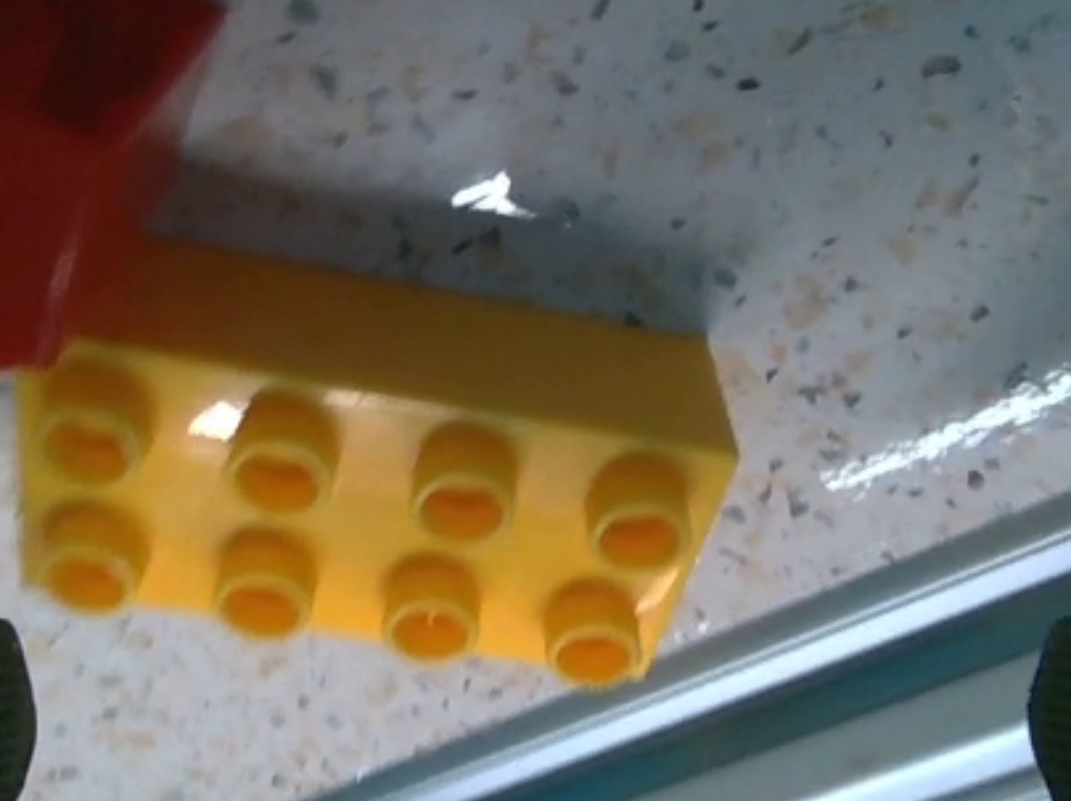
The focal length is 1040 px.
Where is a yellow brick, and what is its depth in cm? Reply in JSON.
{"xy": [281, 450], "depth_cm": 8.7}
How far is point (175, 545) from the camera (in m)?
0.10
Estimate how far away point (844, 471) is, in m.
0.12
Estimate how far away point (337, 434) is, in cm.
9.1
